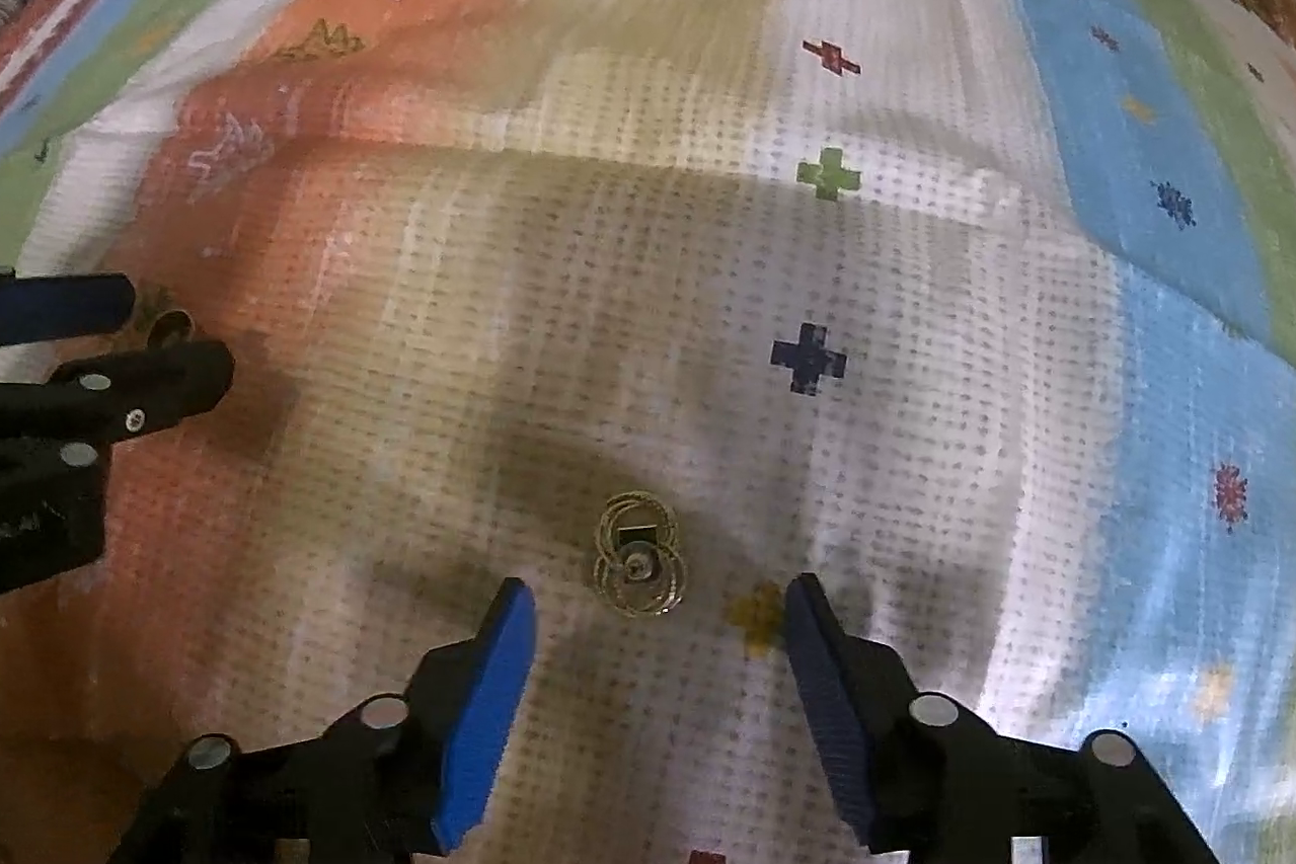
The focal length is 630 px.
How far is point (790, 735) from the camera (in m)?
0.111
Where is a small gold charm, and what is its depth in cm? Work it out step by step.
Position in the image: (640, 576)
Endpoints: (639, 491), (639, 616)
Size in the image = 616 - 491 = 125 px
True size ~ 2.5 cm
Depth = focal length * true size / size in the image = 630 * 2.5 / 125 = 12.6 cm
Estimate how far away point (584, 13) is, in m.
0.173
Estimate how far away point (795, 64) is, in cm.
16.5
